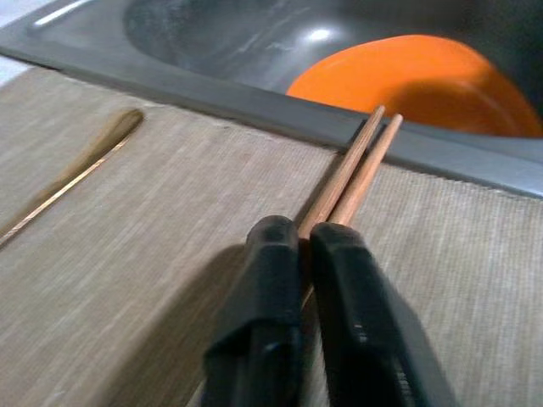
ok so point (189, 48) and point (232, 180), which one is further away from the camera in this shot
Farther: point (189, 48)
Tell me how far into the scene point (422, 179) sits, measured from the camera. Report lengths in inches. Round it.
Estimated at 5 inches.
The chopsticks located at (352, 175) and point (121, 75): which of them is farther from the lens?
Point (121, 75) sits farther back.
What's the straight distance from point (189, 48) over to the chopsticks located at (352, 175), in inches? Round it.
Somewhere around 11 inches.
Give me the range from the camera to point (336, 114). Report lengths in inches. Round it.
Roughly 6 inches from the viewpoint.
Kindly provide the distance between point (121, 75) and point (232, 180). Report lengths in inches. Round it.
Roughly 4 inches in a straight line.
